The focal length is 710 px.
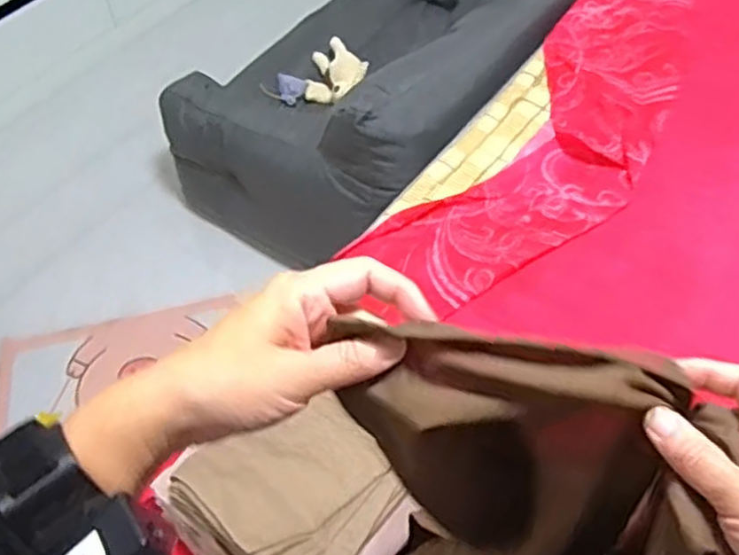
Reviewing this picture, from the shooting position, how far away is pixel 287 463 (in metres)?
0.808

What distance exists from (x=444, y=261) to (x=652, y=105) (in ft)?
1.707

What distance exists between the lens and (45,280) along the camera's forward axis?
233.7 cm

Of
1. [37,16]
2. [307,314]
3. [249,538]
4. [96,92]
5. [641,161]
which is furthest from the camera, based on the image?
[96,92]

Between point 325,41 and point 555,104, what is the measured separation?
78.0 centimetres

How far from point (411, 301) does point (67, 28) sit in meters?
2.082

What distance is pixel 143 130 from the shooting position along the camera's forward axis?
239.7cm

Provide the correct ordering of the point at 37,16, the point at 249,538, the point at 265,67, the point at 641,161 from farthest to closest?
the point at 37,16 > the point at 265,67 > the point at 641,161 > the point at 249,538

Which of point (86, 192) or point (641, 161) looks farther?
point (86, 192)

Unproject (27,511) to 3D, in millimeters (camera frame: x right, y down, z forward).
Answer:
(-143, 97, 296)

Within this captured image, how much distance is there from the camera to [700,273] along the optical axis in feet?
3.589

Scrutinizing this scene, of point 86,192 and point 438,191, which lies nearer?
point 438,191

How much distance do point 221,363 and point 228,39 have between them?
2.332 meters

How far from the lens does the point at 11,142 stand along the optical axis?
2081 mm

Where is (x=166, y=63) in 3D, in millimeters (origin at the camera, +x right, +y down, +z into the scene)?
(-685, -720, 2341)

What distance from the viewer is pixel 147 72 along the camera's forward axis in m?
2.311

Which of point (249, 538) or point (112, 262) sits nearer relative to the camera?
point (249, 538)

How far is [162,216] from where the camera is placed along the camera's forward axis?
255.2cm

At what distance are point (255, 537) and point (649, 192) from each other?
84.3 centimetres

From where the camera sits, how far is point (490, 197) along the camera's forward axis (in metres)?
1.158

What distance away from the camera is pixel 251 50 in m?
2.481

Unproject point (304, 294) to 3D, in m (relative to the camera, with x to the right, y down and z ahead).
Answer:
(-0.030, 0.007, 0.323)

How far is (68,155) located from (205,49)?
0.582 metres
